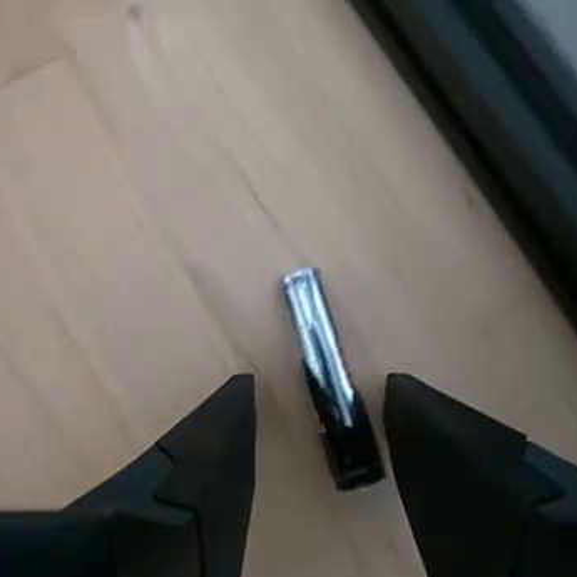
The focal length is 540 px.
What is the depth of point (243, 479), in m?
0.089
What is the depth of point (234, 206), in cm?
11.8
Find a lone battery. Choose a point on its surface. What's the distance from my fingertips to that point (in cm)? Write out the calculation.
Where the fingertips would meet: at (322, 395), depth ≈ 10.9 cm
Lone battery: at (326, 377), depth ≈ 10.6 cm
Ahead = object depth − fingertip depth = 10.6 − 10.9 = -0.3 cm
Right of the fingertips ≈ 0.1 cm
Down from the fingertips ≈ -0.4 cm
Straight-line distance = √(ahead² + right² + down²) = √((-0.3)² + 0.1² + (-0.4)²) = 0.5 cm
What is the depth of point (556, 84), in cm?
10.6
